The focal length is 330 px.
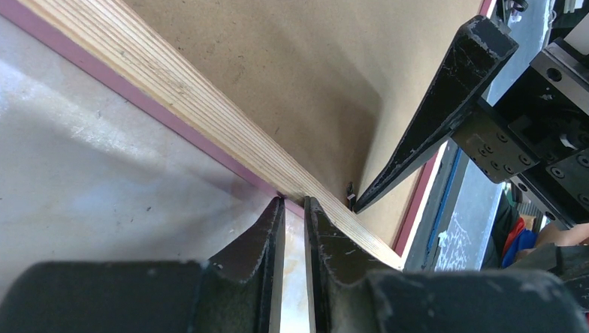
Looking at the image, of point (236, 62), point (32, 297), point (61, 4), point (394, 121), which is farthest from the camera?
point (394, 121)

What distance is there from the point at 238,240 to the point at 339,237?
0.03m

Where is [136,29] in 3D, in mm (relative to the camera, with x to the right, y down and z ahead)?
(-41, -35, 83)

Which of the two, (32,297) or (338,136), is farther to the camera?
(338,136)

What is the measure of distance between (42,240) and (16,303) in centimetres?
7.3

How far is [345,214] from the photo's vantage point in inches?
7.17

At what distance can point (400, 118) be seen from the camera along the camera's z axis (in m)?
0.24

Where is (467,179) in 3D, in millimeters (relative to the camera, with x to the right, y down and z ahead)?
(253, 19, 472)

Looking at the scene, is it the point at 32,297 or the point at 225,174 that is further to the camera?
the point at 225,174

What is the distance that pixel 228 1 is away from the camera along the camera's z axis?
11.4 cm

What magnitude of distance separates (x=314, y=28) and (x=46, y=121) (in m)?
0.11

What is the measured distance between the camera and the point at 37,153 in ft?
0.28

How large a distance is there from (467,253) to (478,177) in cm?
15.6

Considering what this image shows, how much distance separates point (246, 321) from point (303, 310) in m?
0.17

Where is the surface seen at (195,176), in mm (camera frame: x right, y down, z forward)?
(-38, 4, 125)

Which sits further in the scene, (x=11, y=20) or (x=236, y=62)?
(x=236, y=62)

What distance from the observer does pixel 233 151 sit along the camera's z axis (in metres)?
0.11

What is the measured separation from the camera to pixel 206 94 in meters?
0.10

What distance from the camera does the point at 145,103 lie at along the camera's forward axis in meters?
0.10

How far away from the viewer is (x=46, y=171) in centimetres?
8.8

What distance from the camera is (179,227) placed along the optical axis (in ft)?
0.41

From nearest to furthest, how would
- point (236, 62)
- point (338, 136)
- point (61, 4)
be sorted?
point (61, 4) < point (236, 62) < point (338, 136)

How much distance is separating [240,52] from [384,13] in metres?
0.12
